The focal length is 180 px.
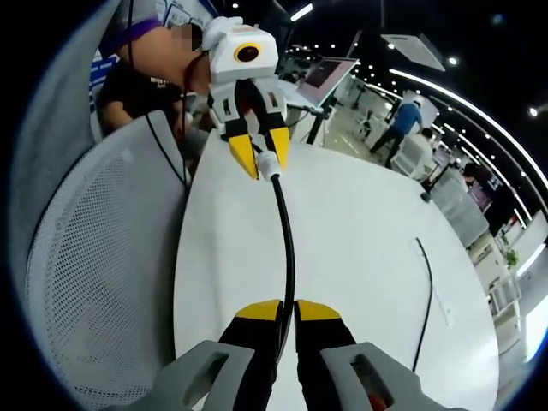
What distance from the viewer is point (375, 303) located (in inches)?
10.65

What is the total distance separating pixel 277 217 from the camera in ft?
1.138

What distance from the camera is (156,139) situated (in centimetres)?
22.0

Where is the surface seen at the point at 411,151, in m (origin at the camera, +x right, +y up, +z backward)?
(1.907, 0.923, -2.071)

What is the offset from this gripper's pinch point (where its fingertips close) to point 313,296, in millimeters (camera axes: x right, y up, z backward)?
(44, -65, -129)

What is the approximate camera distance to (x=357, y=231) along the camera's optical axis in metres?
0.392

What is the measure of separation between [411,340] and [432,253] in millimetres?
352

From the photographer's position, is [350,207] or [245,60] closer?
[245,60]

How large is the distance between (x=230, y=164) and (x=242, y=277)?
0.930 feet

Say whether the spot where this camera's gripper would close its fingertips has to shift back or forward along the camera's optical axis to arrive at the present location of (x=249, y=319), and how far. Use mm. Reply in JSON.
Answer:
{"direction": "back", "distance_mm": 49}

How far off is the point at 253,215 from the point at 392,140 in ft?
12.359

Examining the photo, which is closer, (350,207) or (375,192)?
(350,207)

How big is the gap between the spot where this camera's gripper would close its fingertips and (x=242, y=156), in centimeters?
13.3

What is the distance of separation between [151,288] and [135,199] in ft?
0.395

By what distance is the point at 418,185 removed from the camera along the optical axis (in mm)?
900

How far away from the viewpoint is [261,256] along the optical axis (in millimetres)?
278

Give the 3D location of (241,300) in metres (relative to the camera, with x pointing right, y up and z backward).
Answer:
(-0.054, -0.116, -0.221)

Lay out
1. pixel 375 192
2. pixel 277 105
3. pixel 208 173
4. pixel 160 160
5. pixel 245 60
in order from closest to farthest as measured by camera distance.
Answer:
pixel 245 60 → pixel 277 105 → pixel 160 160 → pixel 208 173 → pixel 375 192

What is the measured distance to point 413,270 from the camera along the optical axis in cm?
36.0

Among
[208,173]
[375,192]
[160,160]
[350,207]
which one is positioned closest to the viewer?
[160,160]

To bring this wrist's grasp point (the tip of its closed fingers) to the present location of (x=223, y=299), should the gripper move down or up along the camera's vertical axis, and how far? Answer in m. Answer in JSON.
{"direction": "down", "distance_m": 0.052}

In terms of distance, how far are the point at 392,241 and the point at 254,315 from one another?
0.450 m

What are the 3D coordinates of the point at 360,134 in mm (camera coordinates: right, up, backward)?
(1977, 2024, -4003)

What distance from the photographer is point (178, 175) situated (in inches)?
12.09

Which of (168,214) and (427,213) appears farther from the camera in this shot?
(427,213)

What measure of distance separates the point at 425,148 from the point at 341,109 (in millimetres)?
3552

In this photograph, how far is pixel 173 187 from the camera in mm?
288
